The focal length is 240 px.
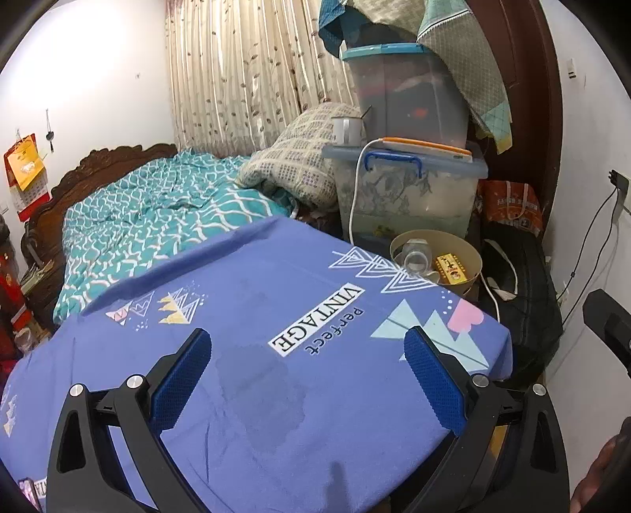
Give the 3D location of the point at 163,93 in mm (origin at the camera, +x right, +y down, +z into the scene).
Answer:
(-1443, -1695, 1608)

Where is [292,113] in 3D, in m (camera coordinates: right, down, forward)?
(-0.104, -0.922, 1.257)

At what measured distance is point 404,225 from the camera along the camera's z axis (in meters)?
0.626

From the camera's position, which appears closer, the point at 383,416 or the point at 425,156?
the point at 383,416

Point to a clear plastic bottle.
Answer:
(414, 259)

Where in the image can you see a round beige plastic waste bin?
[473, 272]

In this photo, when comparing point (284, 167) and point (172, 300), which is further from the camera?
point (284, 167)

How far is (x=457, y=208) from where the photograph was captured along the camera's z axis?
1.701ft

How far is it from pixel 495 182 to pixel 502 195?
0.258ft

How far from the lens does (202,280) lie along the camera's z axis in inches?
19.14

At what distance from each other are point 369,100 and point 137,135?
2.184 m

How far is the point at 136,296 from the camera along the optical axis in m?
0.468

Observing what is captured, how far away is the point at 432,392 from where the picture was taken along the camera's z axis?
0.078m

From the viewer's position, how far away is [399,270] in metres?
0.399

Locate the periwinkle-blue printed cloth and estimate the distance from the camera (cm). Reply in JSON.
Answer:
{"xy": [245, 316], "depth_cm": 36.8}

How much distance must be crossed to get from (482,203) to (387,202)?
0.784 m

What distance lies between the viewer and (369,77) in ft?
1.596

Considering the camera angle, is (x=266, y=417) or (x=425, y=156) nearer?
(x=266, y=417)

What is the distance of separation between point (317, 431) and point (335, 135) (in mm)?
653

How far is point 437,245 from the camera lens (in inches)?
21.30
